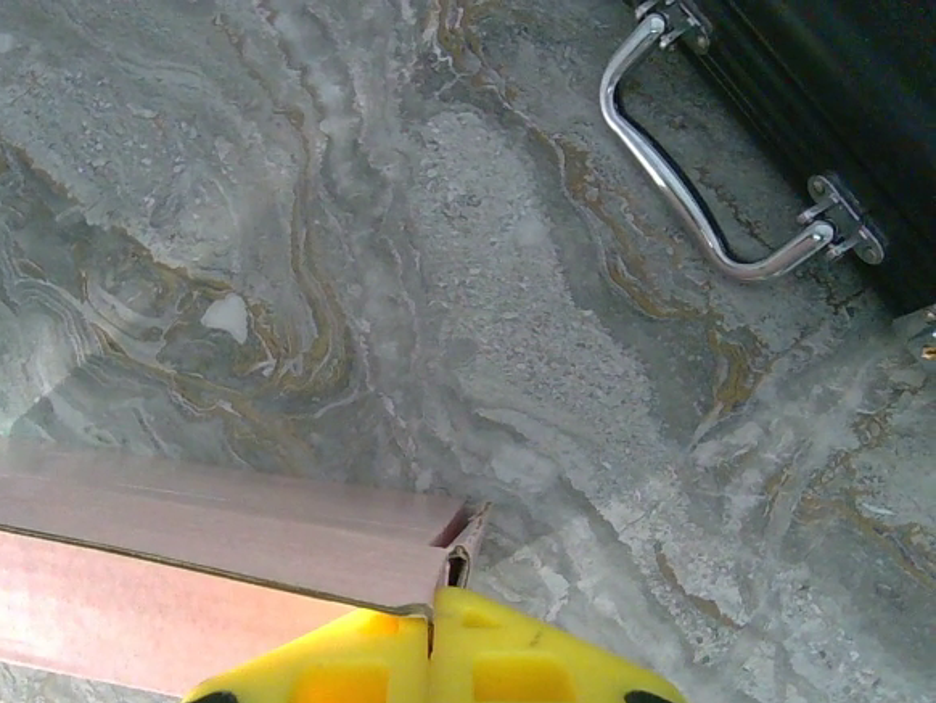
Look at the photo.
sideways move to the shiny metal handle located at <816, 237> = right: 13.0 centimeters
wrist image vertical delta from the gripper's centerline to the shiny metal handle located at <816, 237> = up: 2.9 centimeters
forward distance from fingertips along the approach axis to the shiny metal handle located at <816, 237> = 13.8 centimeters
